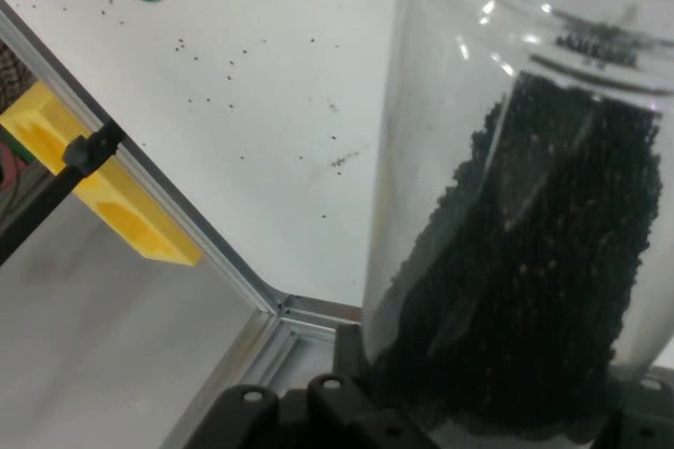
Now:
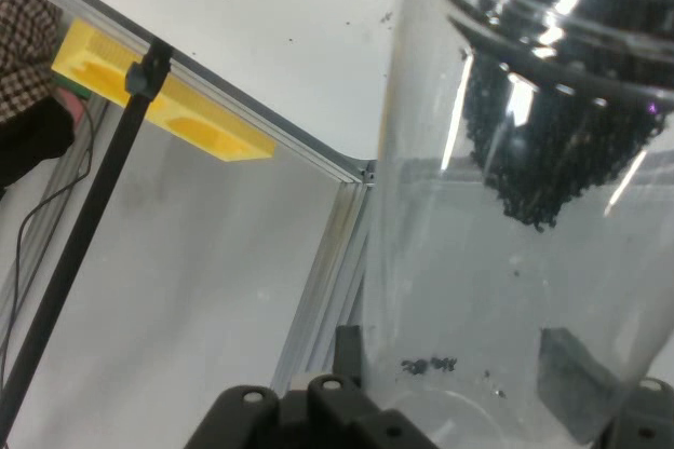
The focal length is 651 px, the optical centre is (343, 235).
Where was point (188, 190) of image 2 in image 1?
[98, 277]
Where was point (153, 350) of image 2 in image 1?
[0, 439]
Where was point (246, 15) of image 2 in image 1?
[206, 123]
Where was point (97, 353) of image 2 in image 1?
out of view
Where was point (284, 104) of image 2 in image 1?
[219, 217]
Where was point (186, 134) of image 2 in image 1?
[112, 220]
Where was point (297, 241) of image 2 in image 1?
[193, 358]
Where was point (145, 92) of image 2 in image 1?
[82, 167]
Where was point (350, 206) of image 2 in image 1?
[258, 336]
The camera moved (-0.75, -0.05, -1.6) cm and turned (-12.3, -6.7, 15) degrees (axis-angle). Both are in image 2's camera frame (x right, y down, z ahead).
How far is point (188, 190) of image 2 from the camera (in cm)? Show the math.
In image 1: (98, 277)
Lens distortion: small
With the camera's turn undone = (98, 277) rotated by (12.3, 6.7, -15) degrees = (182, 189)
Parallax in x = 182 - 188 = -6 px, too small to triangulate
Depth by eye: about 153.4 cm
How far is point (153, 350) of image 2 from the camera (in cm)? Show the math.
In image 1: (0, 439)
Lens distortion: small
With the camera's turn undone = (0, 439) rotated by (12.3, 6.7, -15) degrees = (146, 352)
Parallax in x = 146 - 153 = -7 px, too small to triangulate
Depth by eye: about 137.4 cm
